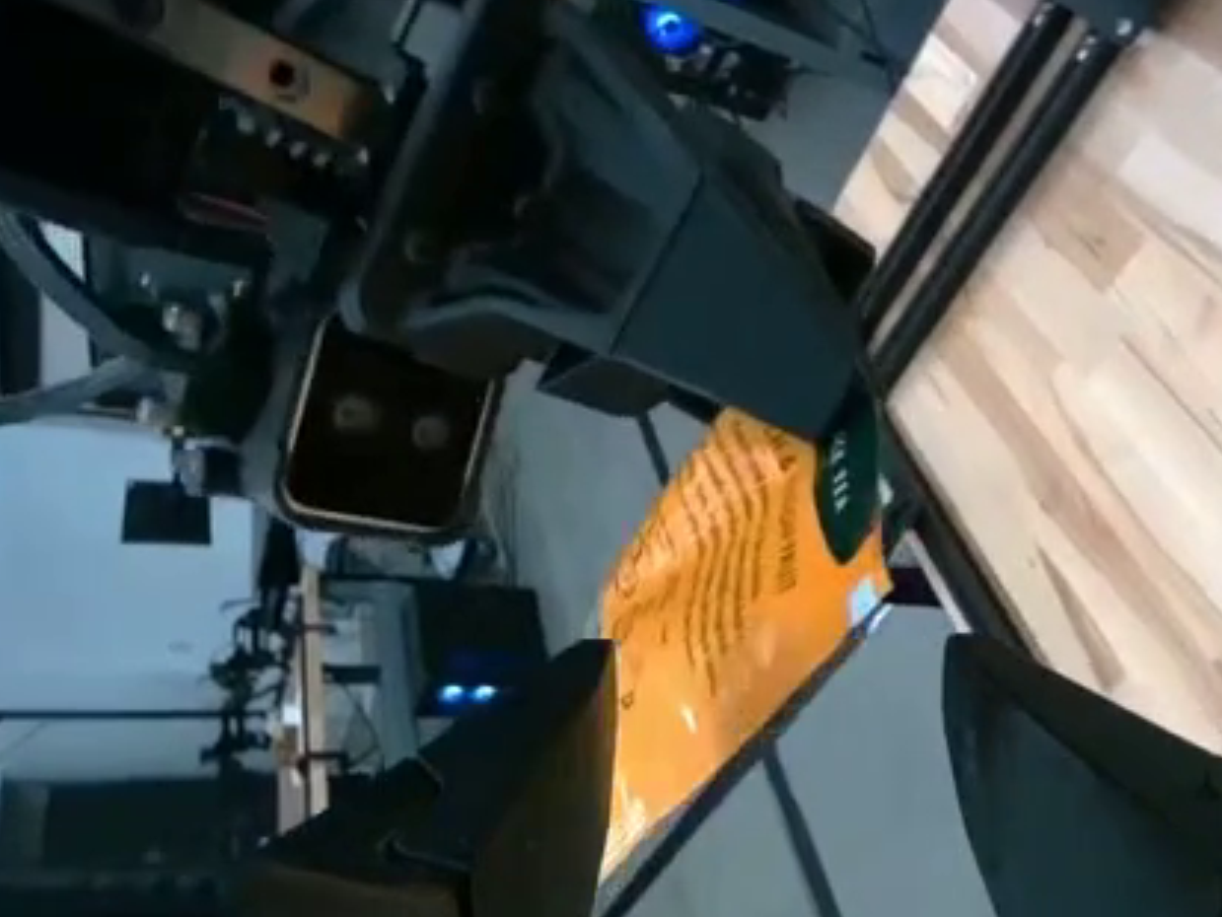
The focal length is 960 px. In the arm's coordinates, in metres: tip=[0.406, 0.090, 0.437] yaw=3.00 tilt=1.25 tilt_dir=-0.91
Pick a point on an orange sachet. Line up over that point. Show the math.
Orange sachet: at (738, 616)
Where the gripper would land: (789, 685)
Gap right in the picture ≈ -0.010 m
Gap up in the picture ≈ 0.011 m
Picture right, in the arm's axes = (cos(yaw), sin(yaw)) = (cos(3.00), sin(3.00)) = (-0.990, 0.141)
Picture up, in the arm's axes = (-sin(yaw), cos(yaw)) = (-0.141, -0.990)
Move = gap right × picture right + gap up × picture up = -0.010 × (-0.990, 0.141) + 0.011 × (-0.141, -0.990) = (0.008, -0.012) m
Target = tip + move = (0.406, 0.090) + (0.008, -0.012) = (0.414, 0.078) m
Length of the move = √(0.008² + (-0.012)²) = 0.014 m
Lined up already (within 0.02 m)? 0.014 < 0.02, so yes
